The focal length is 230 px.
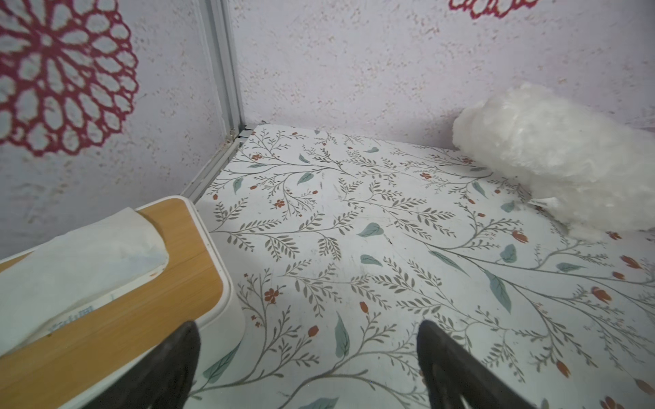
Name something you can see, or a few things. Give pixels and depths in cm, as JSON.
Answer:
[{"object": "tissue box", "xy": [169, 270], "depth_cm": 15.3}]

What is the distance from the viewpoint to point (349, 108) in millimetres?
418

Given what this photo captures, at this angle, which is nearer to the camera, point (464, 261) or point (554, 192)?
point (464, 261)

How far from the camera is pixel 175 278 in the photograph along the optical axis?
15.0 cm

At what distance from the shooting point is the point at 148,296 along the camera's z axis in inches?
5.53

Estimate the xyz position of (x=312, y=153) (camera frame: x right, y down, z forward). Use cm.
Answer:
(0.1, -7.1, 36.3)

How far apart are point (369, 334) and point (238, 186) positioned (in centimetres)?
22.3

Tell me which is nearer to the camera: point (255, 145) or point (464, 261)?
point (464, 261)

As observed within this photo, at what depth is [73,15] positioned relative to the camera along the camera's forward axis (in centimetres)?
20.1

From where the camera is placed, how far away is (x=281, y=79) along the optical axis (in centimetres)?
41.2

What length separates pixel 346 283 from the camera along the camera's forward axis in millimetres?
216

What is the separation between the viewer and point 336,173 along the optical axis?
1.079 feet

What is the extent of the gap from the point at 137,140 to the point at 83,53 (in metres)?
0.090

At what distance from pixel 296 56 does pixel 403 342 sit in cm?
40.1

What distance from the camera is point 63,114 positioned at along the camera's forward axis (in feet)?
0.675

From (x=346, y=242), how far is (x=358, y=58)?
286 millimetres

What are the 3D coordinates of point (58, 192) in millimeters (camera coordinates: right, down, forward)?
(-235, -8, 211)

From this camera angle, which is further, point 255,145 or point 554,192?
point 255,145
